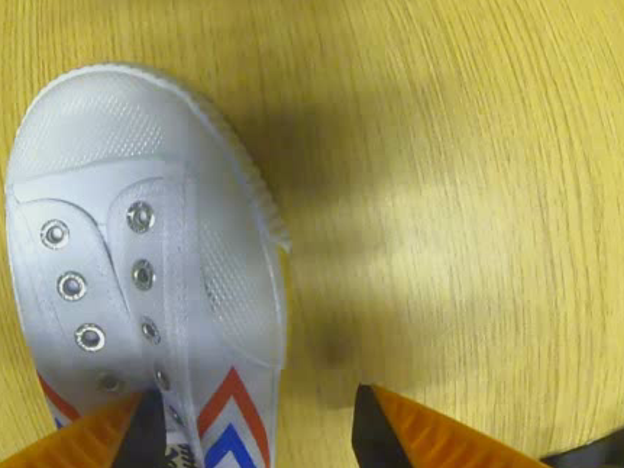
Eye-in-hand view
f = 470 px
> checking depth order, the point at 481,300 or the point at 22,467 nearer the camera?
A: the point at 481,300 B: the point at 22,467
B
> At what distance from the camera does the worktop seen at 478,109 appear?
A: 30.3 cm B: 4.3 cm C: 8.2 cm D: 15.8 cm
D
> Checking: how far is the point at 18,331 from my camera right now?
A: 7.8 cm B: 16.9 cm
B
